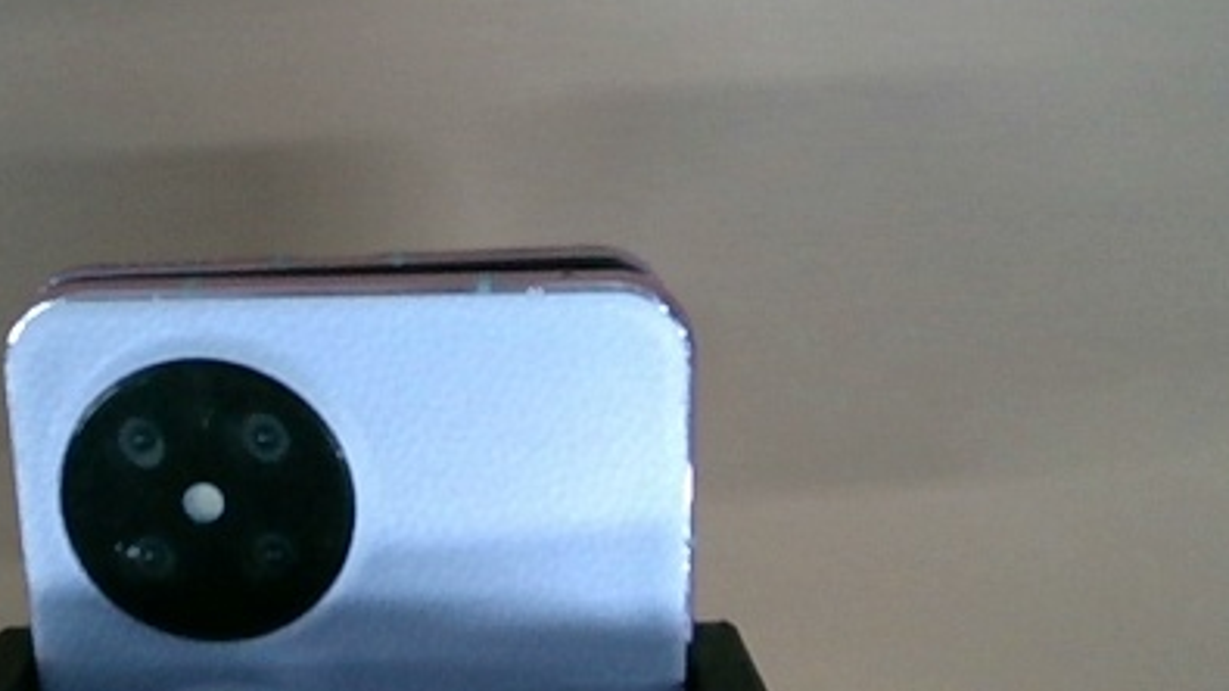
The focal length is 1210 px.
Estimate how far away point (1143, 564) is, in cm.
26.4
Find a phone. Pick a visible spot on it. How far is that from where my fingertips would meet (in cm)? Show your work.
Where the fingertips would meet: pixel (370, 658), depth ~ 16.4 cm
Phone: pixel (356, 512), depth ~ 12.8 cm
Ahead = object depth - fingertip depth = 12.8 - 16.4 = -3.6 cm
Right of the fingertips ~ 0.1 cm
Down from the fingertips ~ -2.9 cm
Total distance = sqrt(ahead**2 + right**2 + down**2) = sqrt((-3.6)**2 + 0.1**2 + (-2.9)**2) = 4.6 cm
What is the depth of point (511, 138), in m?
0.23
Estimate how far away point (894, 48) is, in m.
0.22
